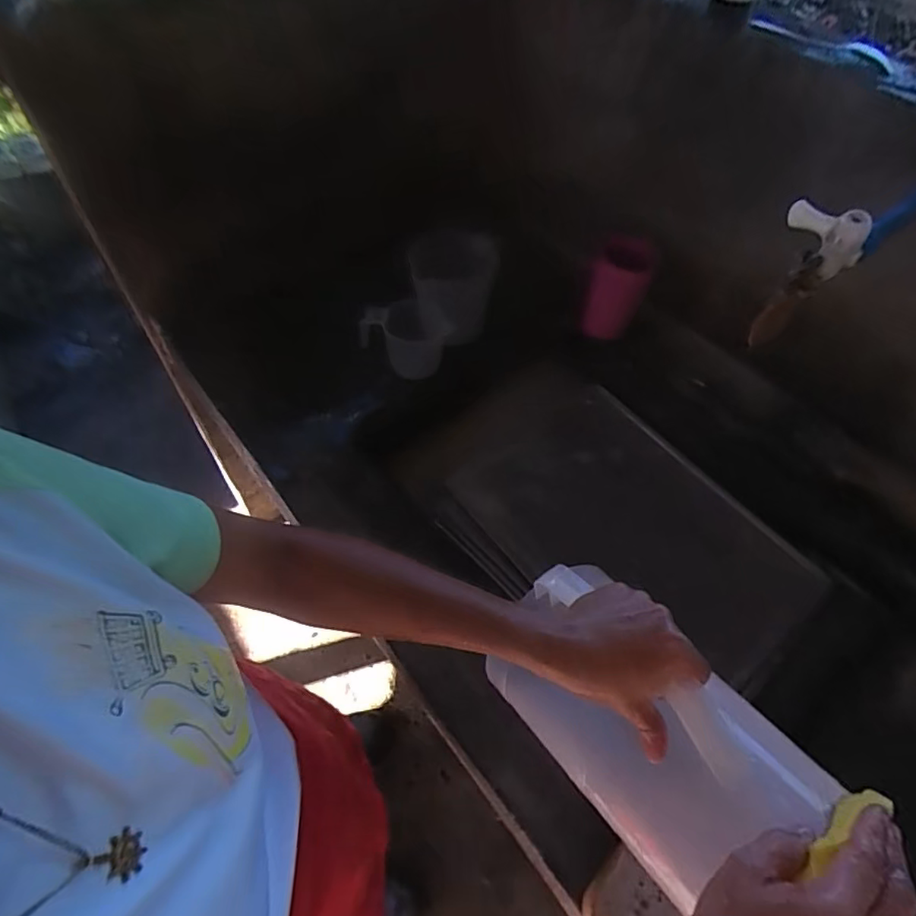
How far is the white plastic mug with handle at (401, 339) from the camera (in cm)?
82.6
